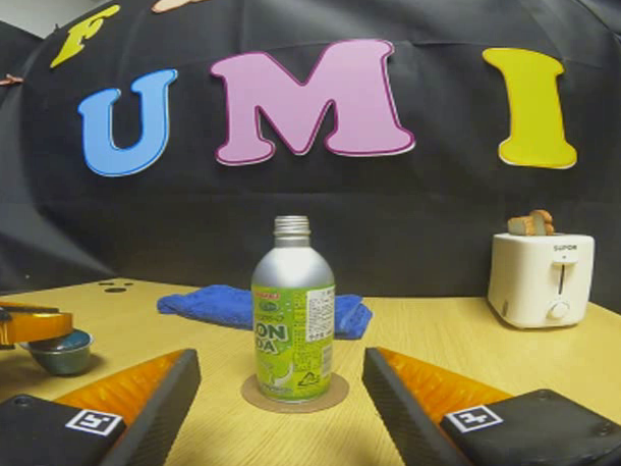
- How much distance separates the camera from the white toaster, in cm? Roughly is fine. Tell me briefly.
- Depth: 32 cm.
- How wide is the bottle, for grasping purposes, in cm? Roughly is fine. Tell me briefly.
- 6 cm
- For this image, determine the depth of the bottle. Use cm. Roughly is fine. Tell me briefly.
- I'd estimate 21 cm.
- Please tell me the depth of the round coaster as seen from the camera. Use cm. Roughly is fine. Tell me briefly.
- Maybe 25 cm.
